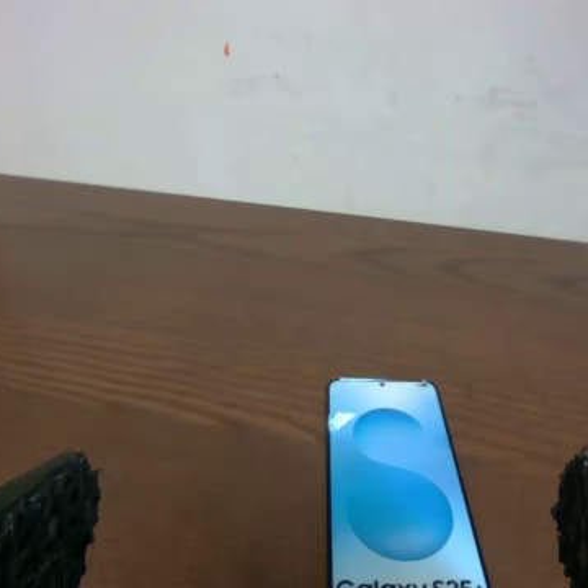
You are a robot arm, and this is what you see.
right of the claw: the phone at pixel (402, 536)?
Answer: Yes.
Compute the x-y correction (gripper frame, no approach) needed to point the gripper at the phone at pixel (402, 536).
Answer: Right by 3.6 centimeters / down by 15.4 centimeters.
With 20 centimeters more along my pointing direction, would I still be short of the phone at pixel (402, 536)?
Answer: No.
